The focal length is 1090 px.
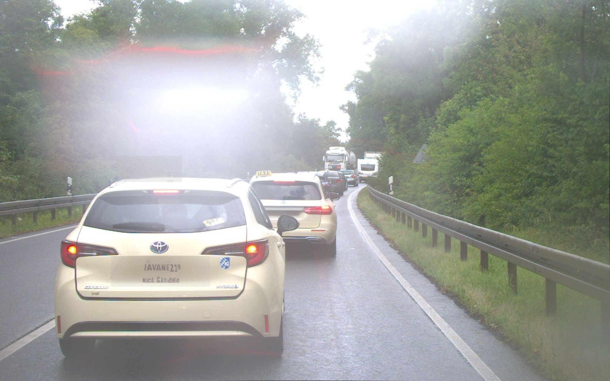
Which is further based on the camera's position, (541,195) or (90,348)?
(541,195)

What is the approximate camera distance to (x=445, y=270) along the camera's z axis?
51.3 feet

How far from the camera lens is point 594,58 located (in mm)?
25982

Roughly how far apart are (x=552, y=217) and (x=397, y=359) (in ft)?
53.9

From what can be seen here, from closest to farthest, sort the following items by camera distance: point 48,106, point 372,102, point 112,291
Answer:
point 112,291 → point 48,106 → point 372,102

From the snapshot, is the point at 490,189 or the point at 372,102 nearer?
the point at 490,189

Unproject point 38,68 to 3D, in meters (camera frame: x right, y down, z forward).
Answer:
(-11.20, -4.98, 46.08)

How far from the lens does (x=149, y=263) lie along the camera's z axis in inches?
302

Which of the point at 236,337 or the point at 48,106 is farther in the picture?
the point at 48,106

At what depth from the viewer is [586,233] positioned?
64.1ft

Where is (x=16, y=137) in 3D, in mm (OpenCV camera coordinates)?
(-10150, -1727, 38571)

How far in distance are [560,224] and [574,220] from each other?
3.28ft

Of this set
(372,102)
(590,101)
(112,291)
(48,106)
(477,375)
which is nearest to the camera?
(112,291)

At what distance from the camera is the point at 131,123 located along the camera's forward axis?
59556 millimetres

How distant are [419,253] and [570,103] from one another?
10.9 meters

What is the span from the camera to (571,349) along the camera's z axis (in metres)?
8.70

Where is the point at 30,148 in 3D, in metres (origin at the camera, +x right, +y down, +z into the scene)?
(-9.49, -1.33, 38.02)

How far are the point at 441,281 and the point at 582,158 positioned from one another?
9.17m

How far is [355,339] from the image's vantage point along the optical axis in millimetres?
9738

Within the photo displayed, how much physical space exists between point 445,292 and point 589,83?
11.3 meters

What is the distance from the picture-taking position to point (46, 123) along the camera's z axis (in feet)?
129

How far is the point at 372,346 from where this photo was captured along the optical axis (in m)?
9.42

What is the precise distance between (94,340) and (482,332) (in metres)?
4.05
